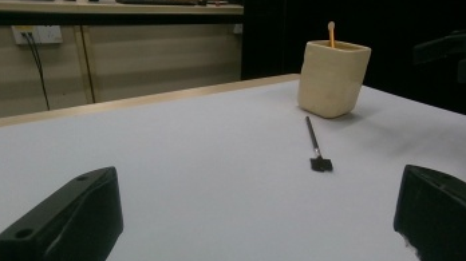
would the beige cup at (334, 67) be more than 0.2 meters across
nope
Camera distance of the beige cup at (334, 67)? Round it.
0.44 meters
